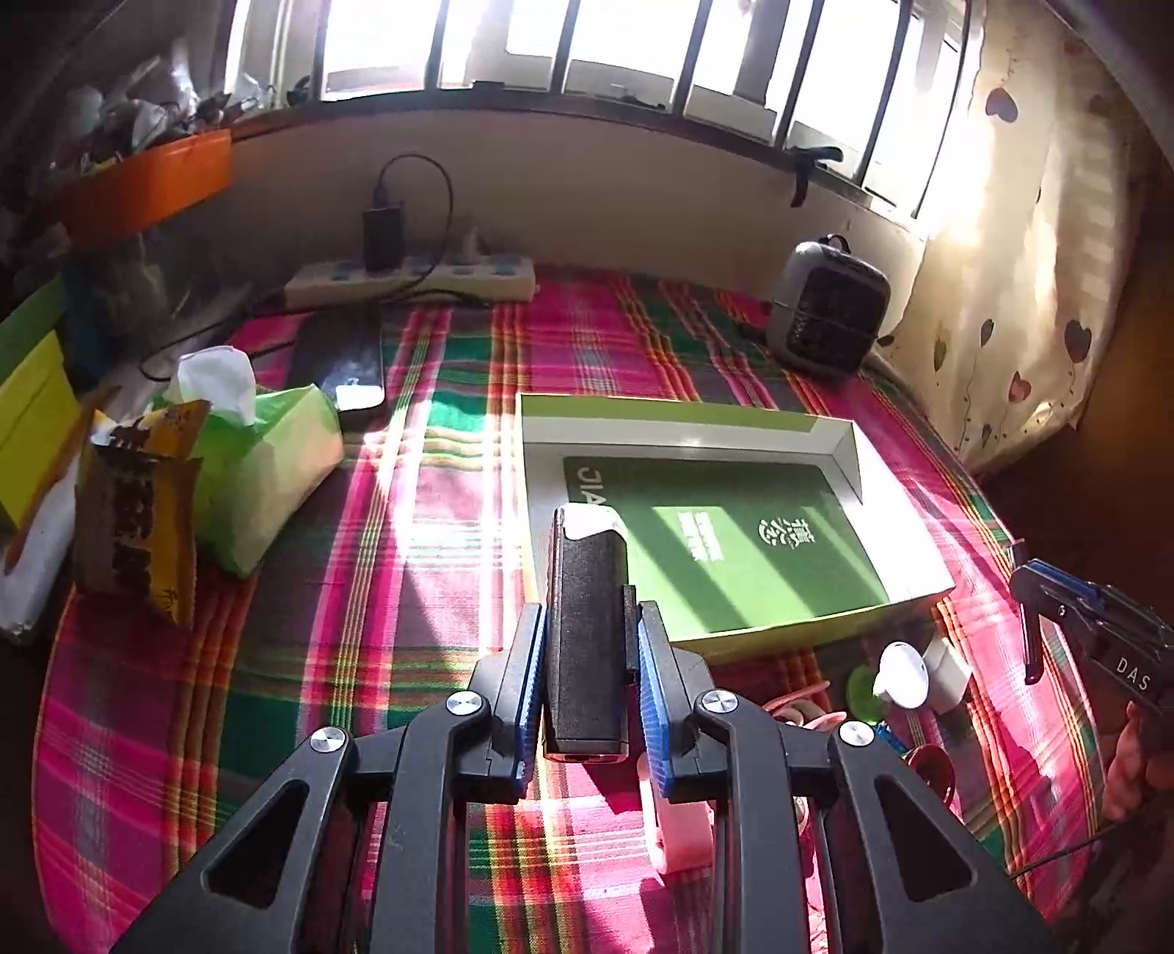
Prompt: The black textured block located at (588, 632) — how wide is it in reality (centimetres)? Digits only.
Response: 2.2

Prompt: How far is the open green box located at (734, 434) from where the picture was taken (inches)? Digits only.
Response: 11.0

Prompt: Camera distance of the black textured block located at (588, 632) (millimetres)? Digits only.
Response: 105

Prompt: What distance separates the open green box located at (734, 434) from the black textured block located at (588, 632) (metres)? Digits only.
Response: 0.213

